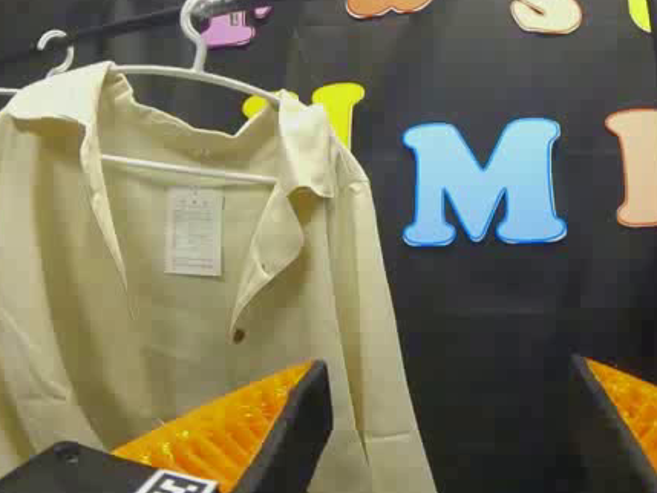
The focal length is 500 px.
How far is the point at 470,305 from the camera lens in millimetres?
977

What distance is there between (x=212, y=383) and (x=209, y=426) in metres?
0.382

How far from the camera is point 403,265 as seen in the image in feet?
3.335

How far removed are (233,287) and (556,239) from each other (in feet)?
2.384

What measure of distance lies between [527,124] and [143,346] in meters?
0.890

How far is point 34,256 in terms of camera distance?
36.2 centimetres

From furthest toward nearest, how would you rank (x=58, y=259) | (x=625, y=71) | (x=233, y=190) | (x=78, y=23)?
(x=78, y=23), (x=625, y=71), (x=233, y=190), (x=58, y=259)

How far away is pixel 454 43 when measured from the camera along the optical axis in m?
1.013

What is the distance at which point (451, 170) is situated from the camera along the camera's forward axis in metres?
1.001

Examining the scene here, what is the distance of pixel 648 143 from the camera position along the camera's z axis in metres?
0.876

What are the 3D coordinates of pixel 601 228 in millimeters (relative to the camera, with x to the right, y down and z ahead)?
(561, -25, 909)

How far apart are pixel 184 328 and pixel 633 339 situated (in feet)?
2.910

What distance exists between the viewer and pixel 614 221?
0.900 metres

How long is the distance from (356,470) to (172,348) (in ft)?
0.801

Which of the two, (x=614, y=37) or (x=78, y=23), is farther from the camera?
(x=78, y=23)

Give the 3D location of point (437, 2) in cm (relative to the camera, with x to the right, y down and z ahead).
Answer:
(24.1, -66.6, 102.9)

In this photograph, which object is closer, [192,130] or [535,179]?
[192,130]

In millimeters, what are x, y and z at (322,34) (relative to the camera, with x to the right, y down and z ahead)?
(-35, -578, 1100)

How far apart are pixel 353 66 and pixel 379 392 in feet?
2.833

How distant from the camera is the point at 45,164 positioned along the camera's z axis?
369mm

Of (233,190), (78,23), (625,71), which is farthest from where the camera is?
(78,23)

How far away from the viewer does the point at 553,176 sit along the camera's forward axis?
939mm

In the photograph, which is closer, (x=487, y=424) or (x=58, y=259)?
(x=58, y=259)
